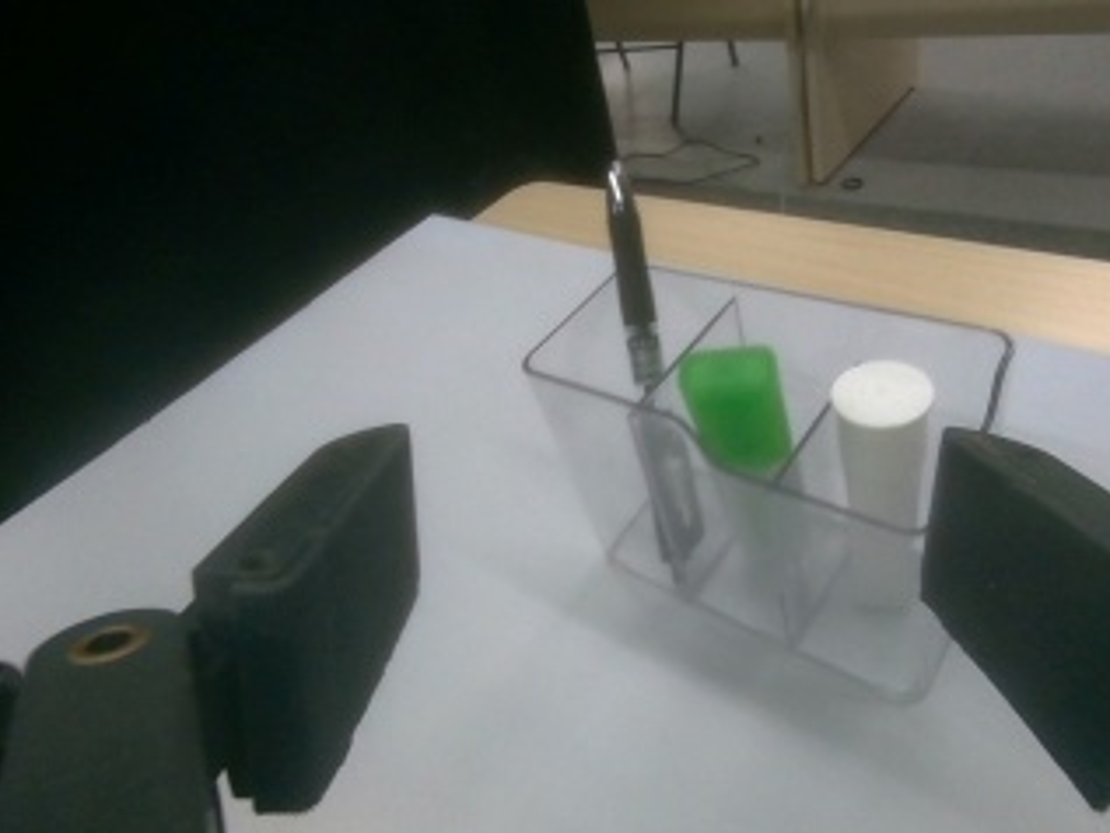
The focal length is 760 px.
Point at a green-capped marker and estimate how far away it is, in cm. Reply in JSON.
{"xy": [730, 376], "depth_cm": 18.5}
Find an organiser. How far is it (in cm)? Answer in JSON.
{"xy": [754, 540], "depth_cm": 22.2}
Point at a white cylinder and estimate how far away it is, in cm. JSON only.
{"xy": [884, 393], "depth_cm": 20.9}
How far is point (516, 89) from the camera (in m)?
1.343
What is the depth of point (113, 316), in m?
1.041
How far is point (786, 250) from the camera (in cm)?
47.3
